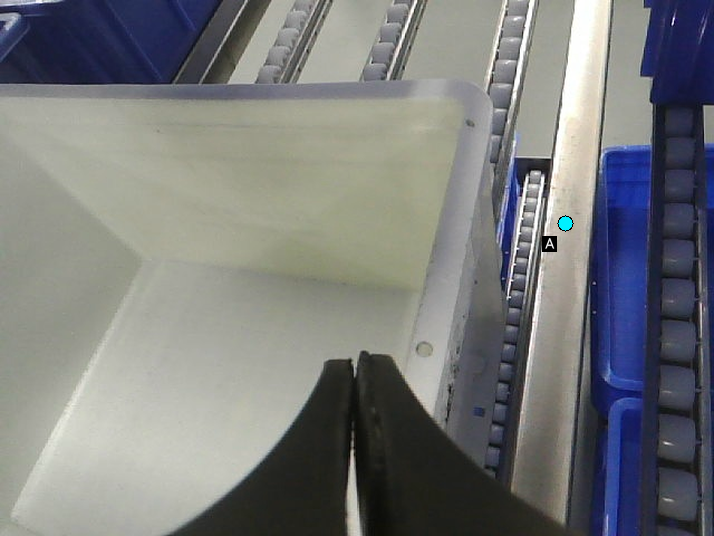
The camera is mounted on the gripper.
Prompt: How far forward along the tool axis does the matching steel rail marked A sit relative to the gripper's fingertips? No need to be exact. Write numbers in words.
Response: Thirty-two centimetres.

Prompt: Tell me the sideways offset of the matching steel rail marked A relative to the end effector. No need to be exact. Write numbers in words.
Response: Seventeen centimetres right.

